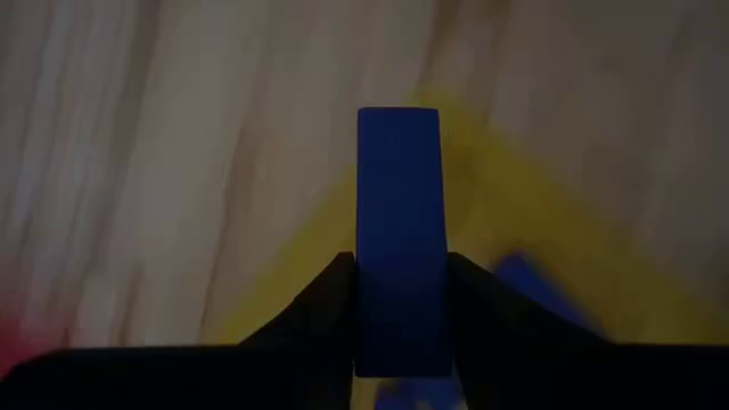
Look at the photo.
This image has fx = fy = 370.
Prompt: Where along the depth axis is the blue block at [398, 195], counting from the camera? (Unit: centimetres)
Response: about 10.3 centimetres

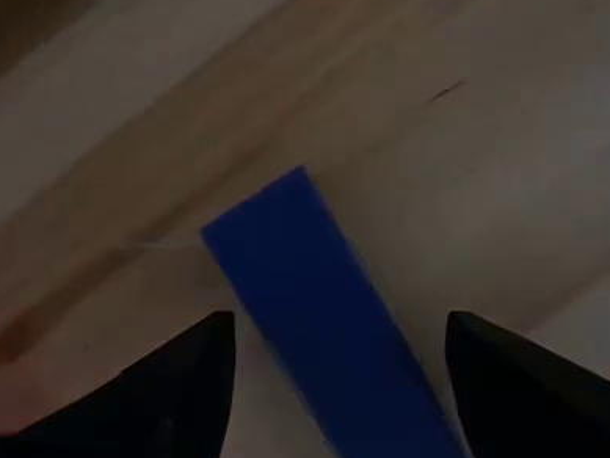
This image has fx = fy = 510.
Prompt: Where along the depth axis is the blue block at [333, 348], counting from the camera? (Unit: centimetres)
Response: about 10.1 centimetres

